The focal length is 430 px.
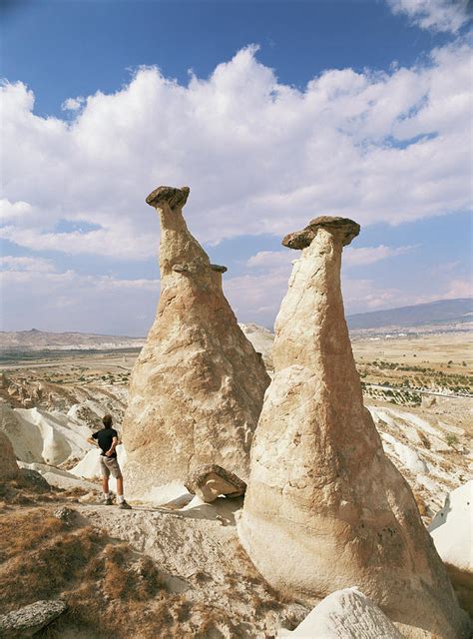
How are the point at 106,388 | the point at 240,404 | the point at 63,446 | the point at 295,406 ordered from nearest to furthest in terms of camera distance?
the point at 295,406
the point at 240,404
the point at 63,446
the point at 106,388

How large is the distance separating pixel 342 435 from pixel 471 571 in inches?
156

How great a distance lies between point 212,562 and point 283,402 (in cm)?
291

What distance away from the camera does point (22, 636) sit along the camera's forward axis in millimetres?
4930

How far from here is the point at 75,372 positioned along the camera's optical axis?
7769cm

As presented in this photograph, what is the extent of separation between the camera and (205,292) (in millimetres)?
12227

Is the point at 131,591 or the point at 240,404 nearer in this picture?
the point at 131,591

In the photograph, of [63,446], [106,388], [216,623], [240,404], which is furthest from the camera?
[106,388]

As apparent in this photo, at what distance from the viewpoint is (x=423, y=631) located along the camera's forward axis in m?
6.48

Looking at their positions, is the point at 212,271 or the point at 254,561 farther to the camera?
the point at 212,271

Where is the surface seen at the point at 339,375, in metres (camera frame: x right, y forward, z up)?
(1.73, 7.20, -0.95)

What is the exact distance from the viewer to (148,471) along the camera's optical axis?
34.9 feet

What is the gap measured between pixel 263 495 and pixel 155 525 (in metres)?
1.98

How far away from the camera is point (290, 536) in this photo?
6.83m

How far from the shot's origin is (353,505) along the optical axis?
21.6ft

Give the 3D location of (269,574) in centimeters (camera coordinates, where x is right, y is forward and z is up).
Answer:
(54, 693, -412)

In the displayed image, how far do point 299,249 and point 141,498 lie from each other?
273 inches

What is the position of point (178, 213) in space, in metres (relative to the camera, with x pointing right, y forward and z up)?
(-1.72, 12.66, 3.14)

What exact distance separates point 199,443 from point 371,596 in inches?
204

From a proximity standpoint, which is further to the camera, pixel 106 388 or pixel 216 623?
pixel 106 388

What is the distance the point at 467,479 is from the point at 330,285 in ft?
55.0

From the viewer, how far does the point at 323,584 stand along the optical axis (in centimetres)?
653

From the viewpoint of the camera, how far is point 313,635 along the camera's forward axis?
5250mm
